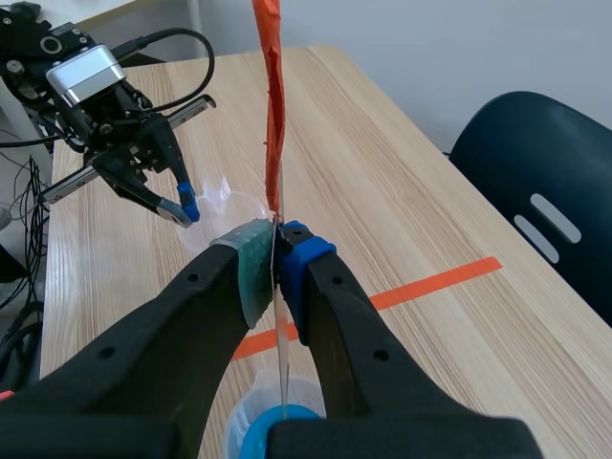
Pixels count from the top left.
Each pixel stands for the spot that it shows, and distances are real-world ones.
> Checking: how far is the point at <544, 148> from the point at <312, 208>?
41.5 cm
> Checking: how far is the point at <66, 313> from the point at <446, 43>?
93.7 cm
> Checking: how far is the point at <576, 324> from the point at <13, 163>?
168.6 cm
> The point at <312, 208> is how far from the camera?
52.9 cm
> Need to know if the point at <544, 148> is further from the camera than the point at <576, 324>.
yes
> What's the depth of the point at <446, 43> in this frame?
89.3 cm
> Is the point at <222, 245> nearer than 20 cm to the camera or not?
yes
